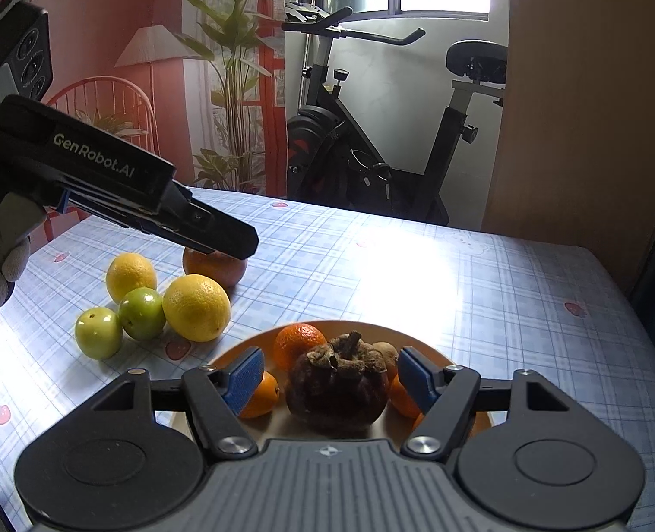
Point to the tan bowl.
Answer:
[435,353]

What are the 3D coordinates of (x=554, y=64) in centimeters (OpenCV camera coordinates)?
(34.3, -30.7, 32.8)

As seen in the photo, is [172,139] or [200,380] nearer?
[200,380]

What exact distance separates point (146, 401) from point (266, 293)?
0.250 metres

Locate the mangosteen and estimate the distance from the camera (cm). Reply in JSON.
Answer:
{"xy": [338, 396], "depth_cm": 16.0}

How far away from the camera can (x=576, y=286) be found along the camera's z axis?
1.057 feet

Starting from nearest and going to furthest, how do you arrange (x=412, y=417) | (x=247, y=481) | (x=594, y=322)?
(x=247, y=481) → (x=412, y=417) → (x=594, y=322)

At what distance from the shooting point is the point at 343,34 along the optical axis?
998 mm

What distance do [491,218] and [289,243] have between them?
14.52 inches

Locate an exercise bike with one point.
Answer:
(374, 161)

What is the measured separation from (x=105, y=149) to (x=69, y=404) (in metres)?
0.223

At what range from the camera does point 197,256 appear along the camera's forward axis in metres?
0.285

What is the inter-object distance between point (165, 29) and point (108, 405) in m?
1.068

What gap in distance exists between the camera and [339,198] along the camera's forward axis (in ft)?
4.060

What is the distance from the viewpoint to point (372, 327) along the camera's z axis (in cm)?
23.8

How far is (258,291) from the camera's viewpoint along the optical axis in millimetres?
317

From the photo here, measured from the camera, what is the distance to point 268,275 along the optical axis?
339 millimetres

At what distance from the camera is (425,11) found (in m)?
1.043

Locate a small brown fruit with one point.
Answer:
(385, 355)

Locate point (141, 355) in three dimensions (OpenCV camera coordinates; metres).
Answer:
(-0.159, 0.076, 0.237)

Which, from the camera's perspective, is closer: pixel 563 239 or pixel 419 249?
pixel 419 249
